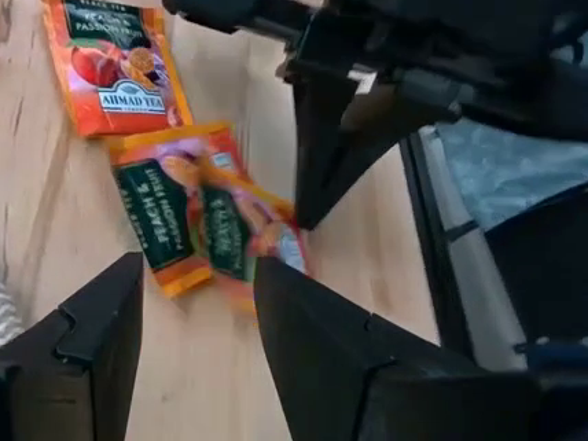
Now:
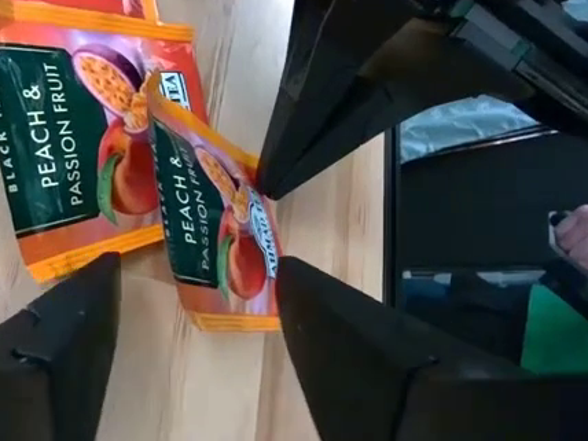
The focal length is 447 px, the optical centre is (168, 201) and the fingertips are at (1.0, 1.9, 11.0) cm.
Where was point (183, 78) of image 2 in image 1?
[229, 156]
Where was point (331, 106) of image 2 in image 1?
[331, 152]
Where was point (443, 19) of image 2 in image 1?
[390, 83]
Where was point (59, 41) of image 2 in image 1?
[151, 154]
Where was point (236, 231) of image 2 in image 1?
[264, 251]
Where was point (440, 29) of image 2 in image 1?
[389, 90]
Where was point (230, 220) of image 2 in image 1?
[258, 243]
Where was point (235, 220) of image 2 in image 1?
[263, 243]
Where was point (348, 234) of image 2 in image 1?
[382, 262]
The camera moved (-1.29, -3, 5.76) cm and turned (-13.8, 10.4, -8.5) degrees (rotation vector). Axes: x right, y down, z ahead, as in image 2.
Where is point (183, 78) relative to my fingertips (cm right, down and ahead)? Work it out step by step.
Same point in image 1: (229, 156)
Lens distortion: small
With the camera's turn undone = (229, 156) rotated by (13.8, -10.4, 8.5) degrees = (163, 47)
Shift in y = 47 - 78 = -31 px
Pixels from centre = 47 - 201 = -154 px
Depth = (focal length * move down - pixels from centre * move ahead) / shift = (447 * (-3) - (-154) * 5.76) / (-31) = (-1341 - (-887.04)) / (-31) = -453.96 / (-31) = 14.6 cm
Right of the camera = (x - centre x) * depth / focal length = (183 - 168) * 14.6 / 447 = 0.5 cm
Down from the camera = (y - centre y) * depth / focal length = (78 - 201) * 14.6 / 447 = -4.0 cm
From the fingertips = (right, down, depth) - fingertips = (0.5, -4.0, 14.6) - (1.0, 1.9, 11.0) = (-0.5, -5.9, 3.6) cm
Between the fingers? no
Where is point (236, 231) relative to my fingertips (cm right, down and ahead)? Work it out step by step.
Same point in image 1: (264, 251)
Lens distortion: small
With the camera's turn undone = (264, 251) rotated by (13.8, -10.4, 8.5) degrees = (181, 150)
Shift in y = 150 - 231 = -81 px
Pixels from centre = 150 - 201 = -51 px
Depth = (focal length * move down - pixels from centre * move ahead) / shift = (447 * (-3) - (-51) * 5.76) / (-81) = (-1341 - (-293.76)) / (-81) = -1047.24 / (-81) = 12.9 cm
Right of the camera = (x - centre x) * depth / focal length = (236 - 168) * 12.9 / 447 = 2.0 cm
Down from the camera = (y - centre y) * depth / focal length = (231 - 201) * 12.9 / 447 = 0.9 cm
From the fingertips = (right, down, depth) - fingertips = (2.0, 0.9, 12.9) - (1.0, 1.9, 11.0) = (1.0, -1.0, 1.9) cm
Between the fingers? no
